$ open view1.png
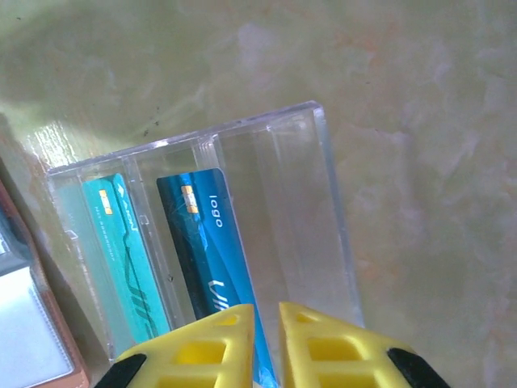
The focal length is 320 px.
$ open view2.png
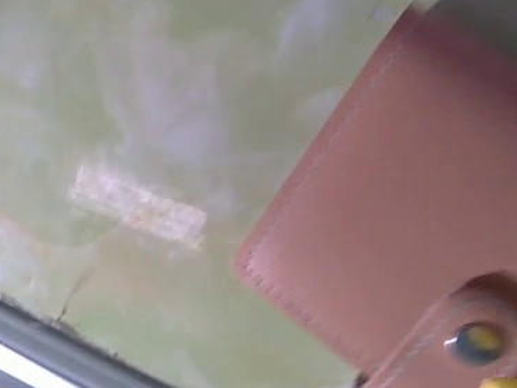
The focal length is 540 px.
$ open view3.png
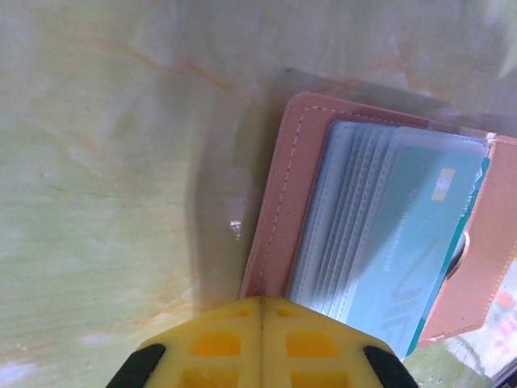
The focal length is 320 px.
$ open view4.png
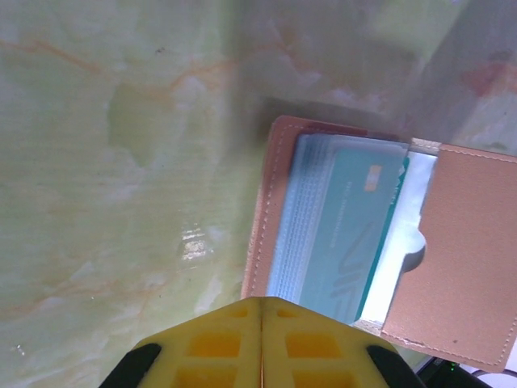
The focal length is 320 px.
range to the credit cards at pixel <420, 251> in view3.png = 0.100 meters
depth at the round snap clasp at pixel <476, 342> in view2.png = 0.116 meters
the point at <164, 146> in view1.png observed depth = 0.158 meters
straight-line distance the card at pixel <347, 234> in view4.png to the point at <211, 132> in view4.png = 0.070 meters
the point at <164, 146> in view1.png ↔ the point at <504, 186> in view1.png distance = 0.174 meters
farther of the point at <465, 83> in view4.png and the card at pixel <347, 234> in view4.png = the point at <465, 83> in view4.png
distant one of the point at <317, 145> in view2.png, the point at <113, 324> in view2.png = the point at <113, 324> in view2.png
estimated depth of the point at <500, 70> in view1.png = 0.150 meters
